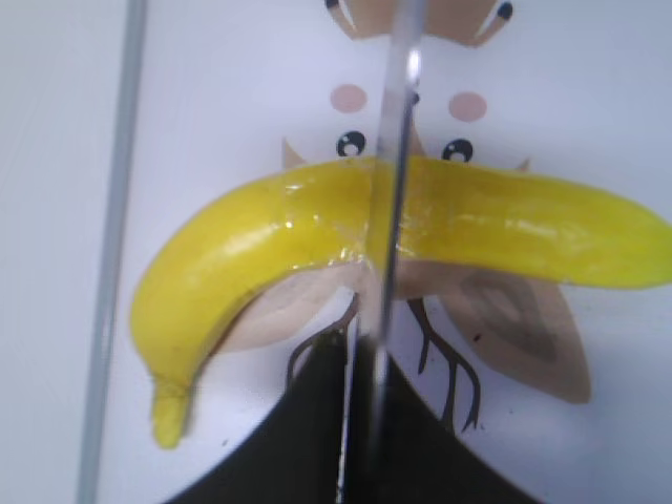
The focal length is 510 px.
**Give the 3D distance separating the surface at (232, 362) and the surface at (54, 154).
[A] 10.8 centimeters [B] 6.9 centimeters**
A

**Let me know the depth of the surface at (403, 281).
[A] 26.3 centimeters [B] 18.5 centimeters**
B

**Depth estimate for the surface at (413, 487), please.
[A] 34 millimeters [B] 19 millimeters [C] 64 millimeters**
C

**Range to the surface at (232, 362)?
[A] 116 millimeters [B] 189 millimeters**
B

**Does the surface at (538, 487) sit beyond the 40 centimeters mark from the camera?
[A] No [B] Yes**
A

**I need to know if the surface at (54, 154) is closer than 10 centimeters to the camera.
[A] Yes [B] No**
B

